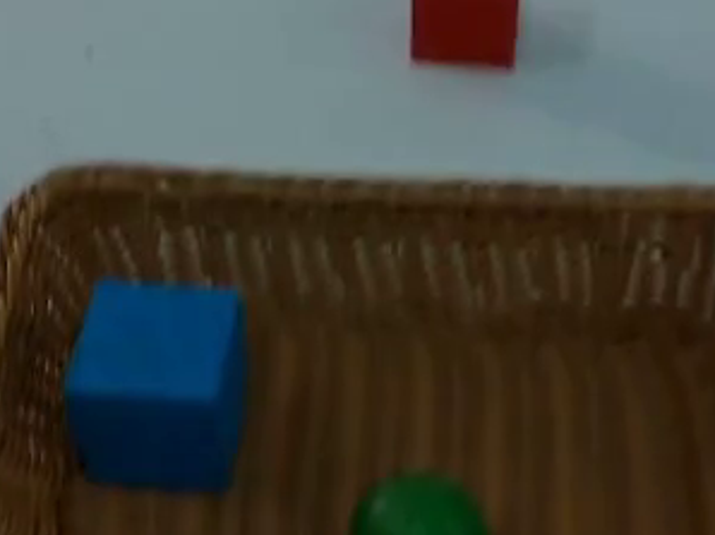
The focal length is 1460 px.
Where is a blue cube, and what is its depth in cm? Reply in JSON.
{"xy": [157, 368], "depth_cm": 46.5}
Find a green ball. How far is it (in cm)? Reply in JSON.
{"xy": [413, 517], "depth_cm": 44.1}
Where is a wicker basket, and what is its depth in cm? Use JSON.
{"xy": [641, 368], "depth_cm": 53.7}
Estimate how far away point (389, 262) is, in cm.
54.3
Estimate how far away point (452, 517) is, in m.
0.44
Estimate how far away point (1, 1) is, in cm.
73.7
